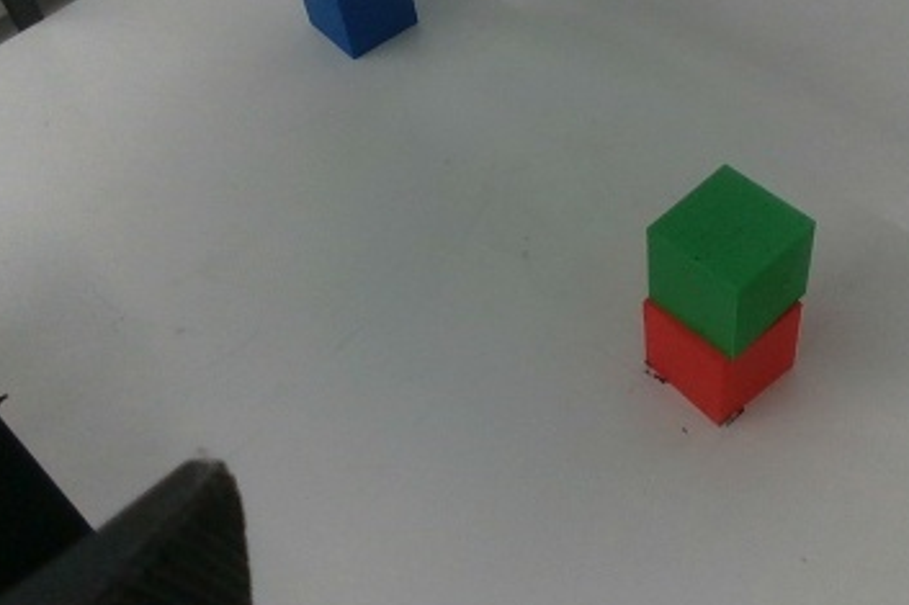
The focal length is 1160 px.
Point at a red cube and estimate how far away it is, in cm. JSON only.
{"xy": [722, 382], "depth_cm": 50.5}
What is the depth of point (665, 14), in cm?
70.4
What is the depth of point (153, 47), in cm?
73.1
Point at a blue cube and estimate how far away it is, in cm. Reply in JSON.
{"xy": [361, 9], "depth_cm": 68.9}
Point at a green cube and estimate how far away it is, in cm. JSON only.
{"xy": [732, 238], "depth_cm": 46.4}
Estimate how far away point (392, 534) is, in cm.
51.6
